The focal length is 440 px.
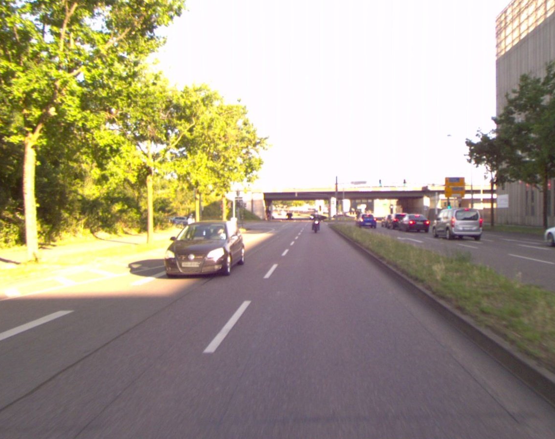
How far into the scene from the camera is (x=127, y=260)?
17.6 m

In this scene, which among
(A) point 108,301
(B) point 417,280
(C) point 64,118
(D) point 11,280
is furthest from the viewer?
(C) point 64,118

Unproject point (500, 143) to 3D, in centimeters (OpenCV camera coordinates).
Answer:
(1765, -596, 3349)

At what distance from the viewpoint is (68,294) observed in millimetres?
10361

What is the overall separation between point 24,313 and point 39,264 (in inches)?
253

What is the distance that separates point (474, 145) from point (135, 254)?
32.9 meters

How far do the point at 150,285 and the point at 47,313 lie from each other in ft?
10.4

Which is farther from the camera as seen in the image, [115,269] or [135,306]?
[115,269]

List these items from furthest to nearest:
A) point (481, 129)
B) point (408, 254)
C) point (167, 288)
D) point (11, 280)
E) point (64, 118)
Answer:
1. point (481, 129)
2. point (64, 118)
3. point (408, 254)
4. point (11, 280)
5. point (167, 288)

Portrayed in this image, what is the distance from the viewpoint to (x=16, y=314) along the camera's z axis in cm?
853

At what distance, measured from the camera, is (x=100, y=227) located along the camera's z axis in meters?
32.7

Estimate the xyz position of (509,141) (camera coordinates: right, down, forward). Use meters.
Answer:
(18.80, -6.24, 34.23)

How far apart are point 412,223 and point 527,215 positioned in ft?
74.3

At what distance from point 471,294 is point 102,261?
13.4 meters

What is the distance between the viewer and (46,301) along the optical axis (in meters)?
9.76

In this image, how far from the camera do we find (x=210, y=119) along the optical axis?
2387 centimetres

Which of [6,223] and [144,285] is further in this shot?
[6,223]

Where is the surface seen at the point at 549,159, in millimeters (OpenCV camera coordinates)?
(18170, -3984, 28141)

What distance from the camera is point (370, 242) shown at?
18.9 meters

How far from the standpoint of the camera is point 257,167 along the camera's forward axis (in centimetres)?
4005

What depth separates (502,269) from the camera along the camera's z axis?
37.8 feet

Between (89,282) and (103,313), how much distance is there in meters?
4.66

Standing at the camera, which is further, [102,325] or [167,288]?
[167,288]
